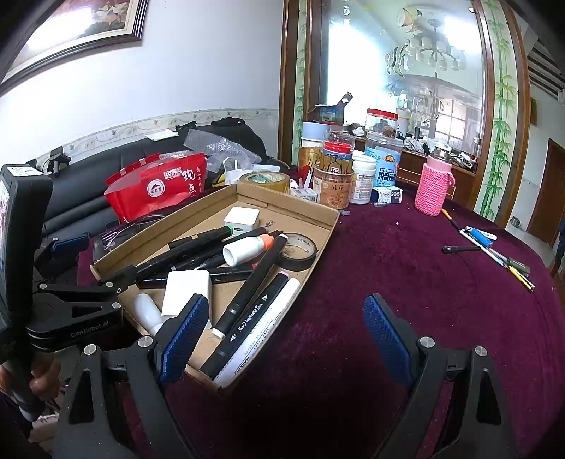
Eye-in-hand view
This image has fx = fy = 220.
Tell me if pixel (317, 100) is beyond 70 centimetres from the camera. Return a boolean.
true
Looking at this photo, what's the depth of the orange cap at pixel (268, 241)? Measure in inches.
approx. 10.8 inches
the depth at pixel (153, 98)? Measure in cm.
approx. 99.1 centimetres
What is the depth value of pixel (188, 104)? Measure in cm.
approx. 119.0 centimetres
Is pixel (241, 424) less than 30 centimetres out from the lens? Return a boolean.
true
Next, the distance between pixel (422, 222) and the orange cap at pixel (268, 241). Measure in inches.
approx. 14.7 inches
